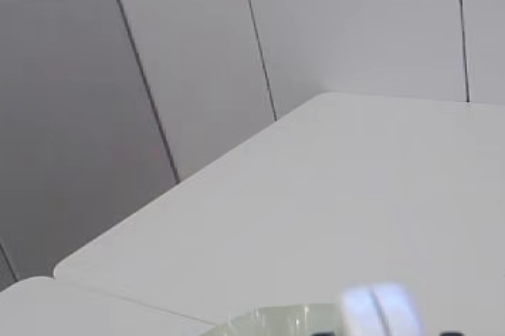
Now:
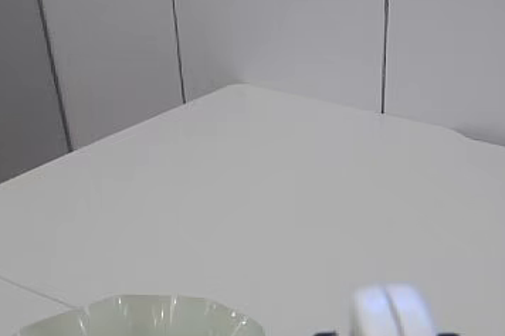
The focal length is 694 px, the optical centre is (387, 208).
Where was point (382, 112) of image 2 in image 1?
[467, 101]
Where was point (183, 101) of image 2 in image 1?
[274, 117]
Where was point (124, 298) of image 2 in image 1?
[260, 310]
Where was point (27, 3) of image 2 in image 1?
[121, 46]
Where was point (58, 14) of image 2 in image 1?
[150, 52]
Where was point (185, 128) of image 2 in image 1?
[282, 143]
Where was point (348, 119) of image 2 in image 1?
[434, 112]
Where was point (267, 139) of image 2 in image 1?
[360, 143]
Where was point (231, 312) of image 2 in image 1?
hidden
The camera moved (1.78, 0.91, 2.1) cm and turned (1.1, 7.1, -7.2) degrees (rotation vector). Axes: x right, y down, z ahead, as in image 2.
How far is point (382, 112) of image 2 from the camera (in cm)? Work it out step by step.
Match in image 1: (467, 101)
Lens distortion: small
Without the rotation = (467, 101) rotated by (-1.1, -7.1, 7.2) degrees = (393, 121)
Parallax in x = 393 - 382 = 11 px
Pixels from centre = 393 - 387 = 6 px
Depth = (focal length * move right - pixels from centre * move ahead) / parallax = (694 * 1.78 - 6 * 2.1) / 11 = (1235.32 - 12.6) / 11 = 1222.72 / 11 = 111.2 cm
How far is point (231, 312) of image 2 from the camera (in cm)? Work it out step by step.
Match in image 1: hidden, so can't triangulate
Depth ~ 55.9 cm
